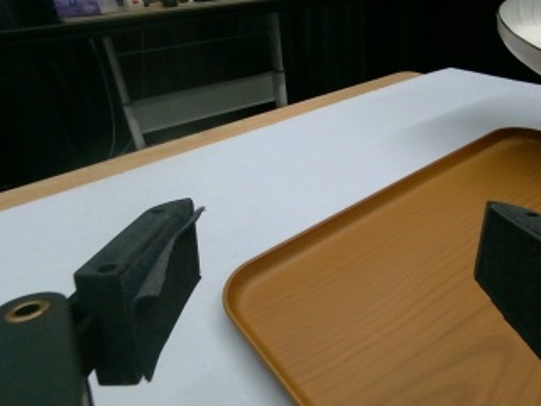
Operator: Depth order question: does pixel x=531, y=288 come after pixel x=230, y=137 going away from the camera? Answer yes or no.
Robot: no
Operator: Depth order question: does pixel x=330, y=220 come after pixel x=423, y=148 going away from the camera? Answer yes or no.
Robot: no
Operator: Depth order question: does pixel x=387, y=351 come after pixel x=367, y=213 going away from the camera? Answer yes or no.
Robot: no
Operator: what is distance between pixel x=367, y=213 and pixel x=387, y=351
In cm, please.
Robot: 12.8 centimeters
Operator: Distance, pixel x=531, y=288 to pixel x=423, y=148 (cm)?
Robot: 35.5 centimeters
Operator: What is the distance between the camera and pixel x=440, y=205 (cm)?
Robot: 30.2 centimeters
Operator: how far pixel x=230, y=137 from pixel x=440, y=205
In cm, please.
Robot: 27.6 centimeters
